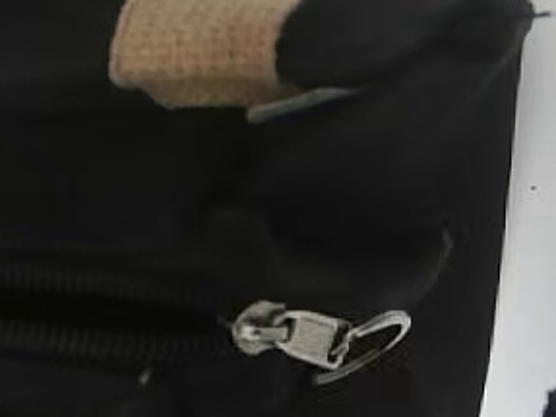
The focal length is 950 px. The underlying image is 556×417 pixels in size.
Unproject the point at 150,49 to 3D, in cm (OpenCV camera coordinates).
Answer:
(-1.9, -2.3, 14.5)

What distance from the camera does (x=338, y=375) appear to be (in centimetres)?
17.1

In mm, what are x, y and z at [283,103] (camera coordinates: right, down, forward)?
(1, -17, 155)

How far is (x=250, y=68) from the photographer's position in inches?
5.65

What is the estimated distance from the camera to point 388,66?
14.9 centimetres

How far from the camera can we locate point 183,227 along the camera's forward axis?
0.148 meters

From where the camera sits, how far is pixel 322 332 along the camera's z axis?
159 millimetres

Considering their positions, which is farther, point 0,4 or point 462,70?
point 0,4

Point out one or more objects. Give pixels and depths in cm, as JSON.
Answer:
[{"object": "zipper", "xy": [320, 334], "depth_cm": 15.9}]

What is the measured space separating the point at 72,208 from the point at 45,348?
2.2 centimetres

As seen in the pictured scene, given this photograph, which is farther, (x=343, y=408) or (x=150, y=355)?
(x=343, y=408)

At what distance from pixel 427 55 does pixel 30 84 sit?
6.3cm

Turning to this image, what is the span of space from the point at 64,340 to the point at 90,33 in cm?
4.9

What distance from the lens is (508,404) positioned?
12.97 inches

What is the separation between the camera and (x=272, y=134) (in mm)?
158

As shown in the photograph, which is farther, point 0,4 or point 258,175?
point 0,4

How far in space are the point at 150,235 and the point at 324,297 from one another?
3.2 cm

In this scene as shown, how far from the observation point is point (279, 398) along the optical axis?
159 mm
